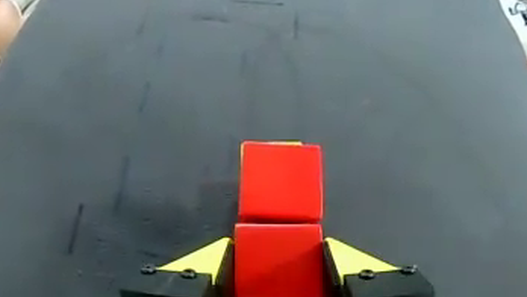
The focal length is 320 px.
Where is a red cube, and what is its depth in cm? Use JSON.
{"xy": [280, 184], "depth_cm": 11.4}
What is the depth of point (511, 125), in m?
0.29
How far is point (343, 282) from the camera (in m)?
0.08
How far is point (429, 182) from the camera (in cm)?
25.0
